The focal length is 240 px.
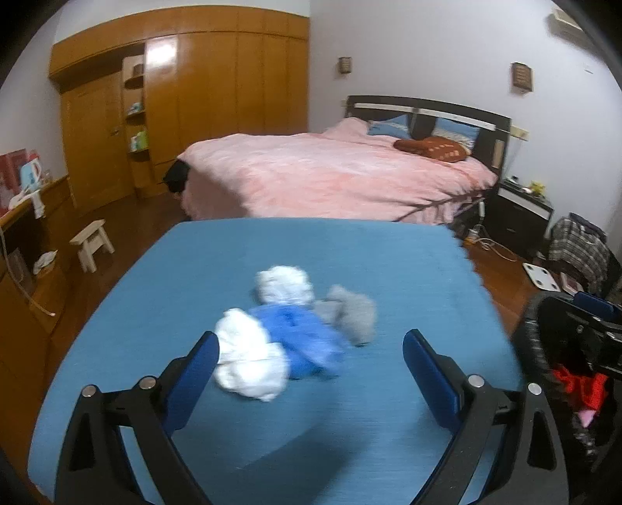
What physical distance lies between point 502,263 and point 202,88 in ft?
11.264

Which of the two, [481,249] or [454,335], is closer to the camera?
[454,335]

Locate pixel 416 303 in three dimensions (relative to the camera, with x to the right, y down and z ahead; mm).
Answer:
(134, 50, 278)

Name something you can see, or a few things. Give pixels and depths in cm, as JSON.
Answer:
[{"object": "blue wad", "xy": [307, 342], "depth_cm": 19.2}, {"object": "white wad", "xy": [249, 363], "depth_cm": 16.0}]

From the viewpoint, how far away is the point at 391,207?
0.722 m

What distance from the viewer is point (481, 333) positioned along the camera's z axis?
22.8cm

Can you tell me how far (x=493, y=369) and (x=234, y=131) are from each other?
3.274 meters

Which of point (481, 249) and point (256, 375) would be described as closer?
point (256, 375)

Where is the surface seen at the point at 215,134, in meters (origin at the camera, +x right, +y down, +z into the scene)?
(-1.201, -1.625, 2.488)

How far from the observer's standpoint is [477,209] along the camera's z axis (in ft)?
4.300

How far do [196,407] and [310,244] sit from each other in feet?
0.963

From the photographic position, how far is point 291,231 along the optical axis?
428 millimetres

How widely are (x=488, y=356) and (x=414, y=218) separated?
29.01 inches

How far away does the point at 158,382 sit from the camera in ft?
0.211

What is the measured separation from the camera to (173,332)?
9.13 inches

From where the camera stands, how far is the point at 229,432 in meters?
0.149

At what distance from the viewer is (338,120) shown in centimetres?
275.8

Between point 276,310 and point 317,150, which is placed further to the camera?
point 317,150
